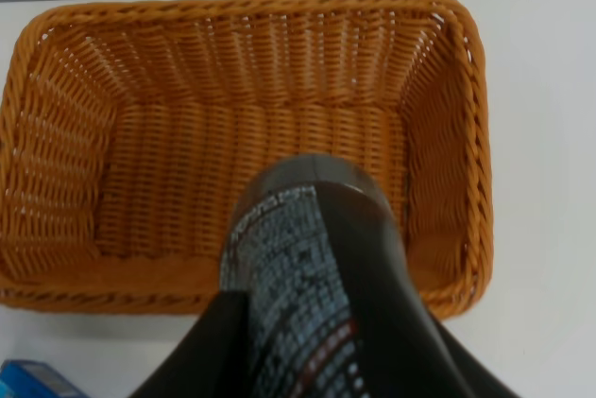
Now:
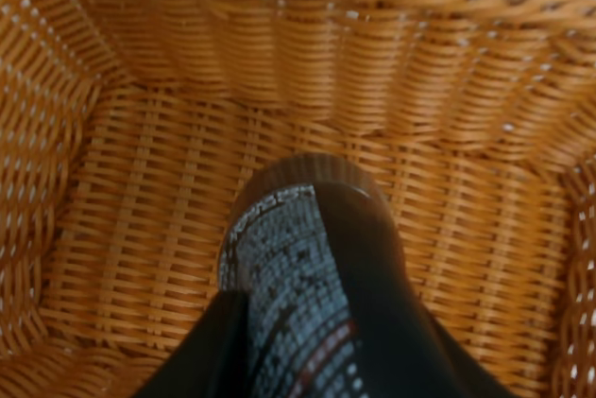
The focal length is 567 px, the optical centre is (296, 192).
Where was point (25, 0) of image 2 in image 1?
[71, 54]
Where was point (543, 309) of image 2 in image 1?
[398, 184]
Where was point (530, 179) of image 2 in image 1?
[379, 112]
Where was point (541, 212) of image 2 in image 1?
[389, 130]
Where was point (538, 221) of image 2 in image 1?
[388, 135]
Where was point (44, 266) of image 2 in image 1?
[95, 217]
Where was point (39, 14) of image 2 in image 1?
[78, 62]
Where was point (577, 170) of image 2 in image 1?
[404, 102]
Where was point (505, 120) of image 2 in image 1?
[352, 76]
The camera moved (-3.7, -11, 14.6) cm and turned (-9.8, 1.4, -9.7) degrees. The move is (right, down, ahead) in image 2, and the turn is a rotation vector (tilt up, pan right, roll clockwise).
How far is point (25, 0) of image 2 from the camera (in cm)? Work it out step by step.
Same point in image 1: (71, 54)
Lens distortion: small
With the camera's turn undone = (71, 54) rotated by (9.8, -1.4, 9.7) degrees = (77, -97)
Parallax in y = -97 − 0 = -97 px
Pixels from centre = -97 − 192 = -289 px
Depth = (focal length × move down − pixels from centre × move ahead) ÷ parallax = (567 × (-11) − (-289) × 14.6) ÷ (-97) = (-6237 − (-4219.4)) ÷ (-97) = -2017.6 ÷ (-97) = 20.8 cm
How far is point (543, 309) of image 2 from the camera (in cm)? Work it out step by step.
Same point in image 1: (398, 184)
Lens distortion: small
With the camera's turn undone = (398, 184) rotated by (9.8, -1.4, 9.7) degrees = (393, 103)
Parallax in y = 103 − 309 = -206 px
Pixels from centre = 103 − 192 = -89 px
Depth = (focal length × move down − pixels from centre × move ahead) ÷ parallax = (567 × (-11) − (-89) × 14.6) ÷ (-206) = (-6237 − (-1299.4)) ÷ (-206) = -4937.6 ÷ (-206) = 24.0 cm
